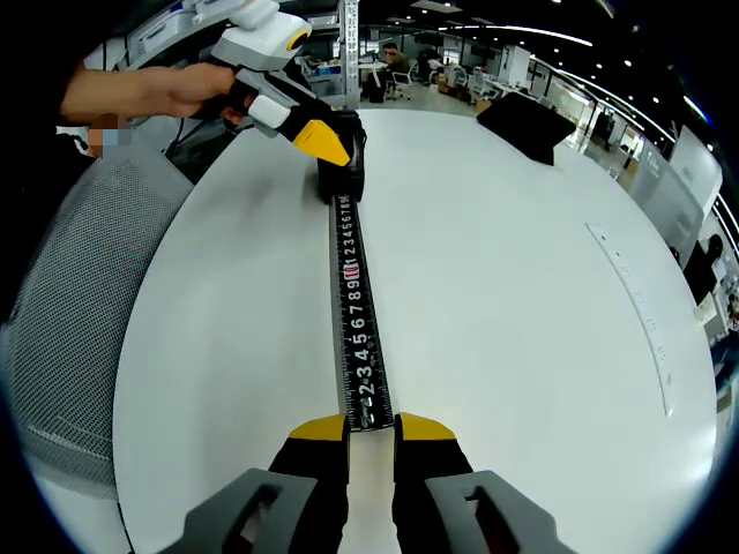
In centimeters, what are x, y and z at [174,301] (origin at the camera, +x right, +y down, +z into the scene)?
(-17.3, 0.5, 16.4)

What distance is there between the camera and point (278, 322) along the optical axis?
0.516ft

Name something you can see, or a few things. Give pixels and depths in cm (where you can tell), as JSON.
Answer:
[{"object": "blade", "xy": [356, 324], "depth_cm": 14.6}, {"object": "case", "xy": [342, 187], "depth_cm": 22.3}, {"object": "grey mesh chair", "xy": [81, 300]}]

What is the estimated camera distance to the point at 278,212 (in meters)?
0.23

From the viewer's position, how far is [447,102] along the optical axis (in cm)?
306.1

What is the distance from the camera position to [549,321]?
0.520 ft

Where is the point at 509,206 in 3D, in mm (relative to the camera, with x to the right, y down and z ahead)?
(157, -103, 234)

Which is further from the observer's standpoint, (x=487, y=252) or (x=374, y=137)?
(x=374, y=137)

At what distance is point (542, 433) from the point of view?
4.50 inches

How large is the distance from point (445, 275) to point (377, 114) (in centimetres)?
47.6

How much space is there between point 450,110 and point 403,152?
145.46 inches

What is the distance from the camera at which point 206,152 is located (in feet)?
3.11

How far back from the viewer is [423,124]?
38.9 centimetres

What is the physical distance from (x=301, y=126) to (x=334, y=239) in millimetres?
110

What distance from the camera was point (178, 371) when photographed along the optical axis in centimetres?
13.2

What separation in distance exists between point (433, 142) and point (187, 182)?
40.5 cm

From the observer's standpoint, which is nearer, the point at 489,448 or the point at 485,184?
the point at 489,448

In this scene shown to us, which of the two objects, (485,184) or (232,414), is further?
(485,184)
